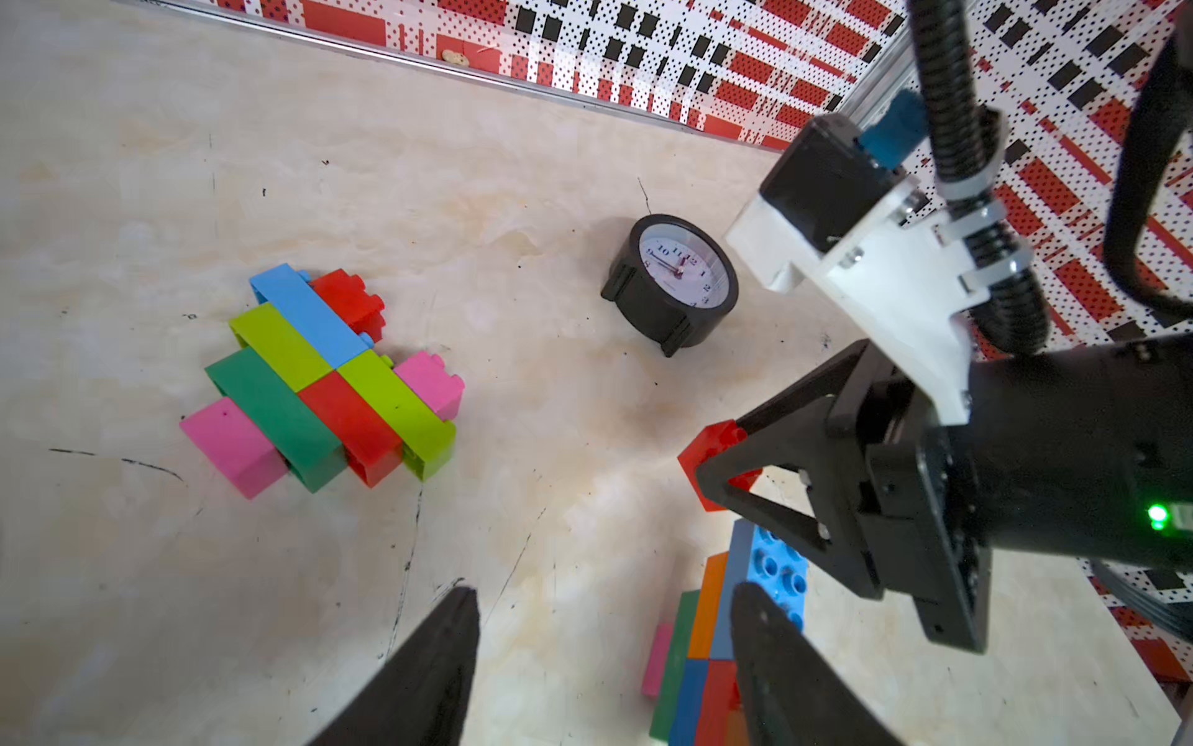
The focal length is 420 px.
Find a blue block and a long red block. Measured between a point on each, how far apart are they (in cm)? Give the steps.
Blue block: pixel (279, 286), depth ≈ 21.7 cm
Long red block: pixel (370, 441), depth ≈ 19.9 cm
Difference in the image plane ≈ 9.2 cm
Depth difference = 21.7 - 19.9 = 1.8 cm
Distance = √(difference in the image plane² + depth difference²) = √(9.2² + 1.8²) = 9.4 cm
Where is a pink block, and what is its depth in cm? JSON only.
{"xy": [221, 428], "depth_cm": 17.9}
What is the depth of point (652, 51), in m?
0.521
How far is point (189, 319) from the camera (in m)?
0.222
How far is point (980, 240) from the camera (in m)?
0.117
